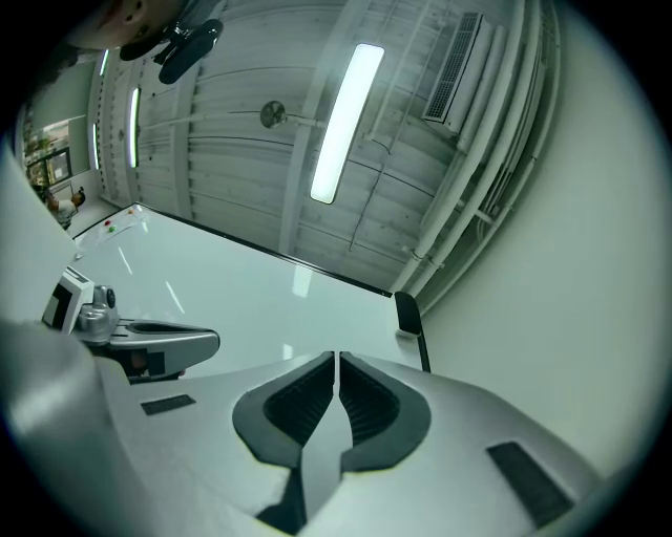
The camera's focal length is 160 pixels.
**Question:** Which sits further from the lens, the surface at (266, 241) or the surface at (416, 202)?
[A] the surface at (266, 241) [B] the surface at (416, 202)
**Answer:** A

**Question:** Can you tell if the surface at (448, 312) is closer to the camera than the surface at (342, 304)?
[A] Yes [B] No
**Answer:** B

**Question:** the surface at (428, 320) vs the surface at (400, 338), which is further away
[A] the surface at (428, 320) [B] the surface at (400, 338)
**Answer:** A

**Question:** depth from camera for the surface at (413, 365)
[A] 0.52 metres [B] 0.27 metres
**Answer:** B

